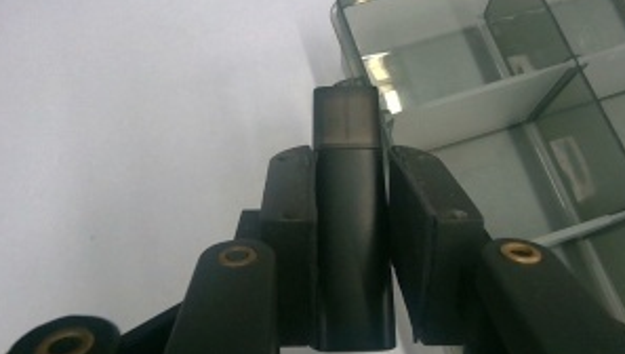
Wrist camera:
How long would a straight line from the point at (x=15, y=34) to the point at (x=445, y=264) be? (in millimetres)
218 mm or so.
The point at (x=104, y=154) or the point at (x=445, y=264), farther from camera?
The point at (x=104, y=154) lies farther out.
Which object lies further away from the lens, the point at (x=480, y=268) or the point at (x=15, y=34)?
The point at (x=15, y=34).
